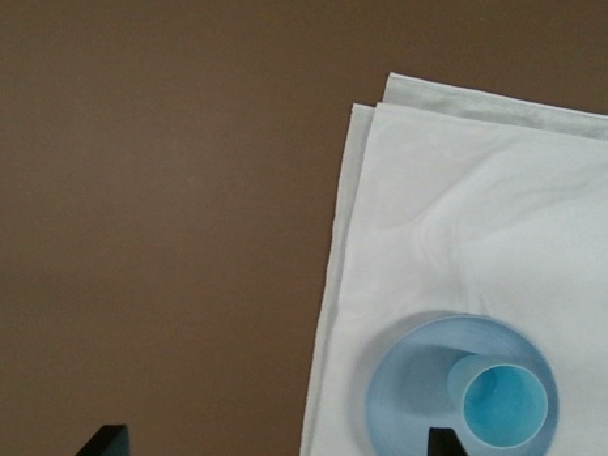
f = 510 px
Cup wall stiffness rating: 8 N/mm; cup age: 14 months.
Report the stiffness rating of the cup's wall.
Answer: The cup's wall stiffness rating is 8 N/mm.
Estimate how far from the lens the plate at pixel (x=408, y=404) is. (in cm)
Answer: 50.6 cm
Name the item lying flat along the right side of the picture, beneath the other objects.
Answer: A folded white cloth.
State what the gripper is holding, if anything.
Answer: The gripper doesn't appear to be holding anything, as its jaws are open and apart.
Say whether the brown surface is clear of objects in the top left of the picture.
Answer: Yes, it's clear.
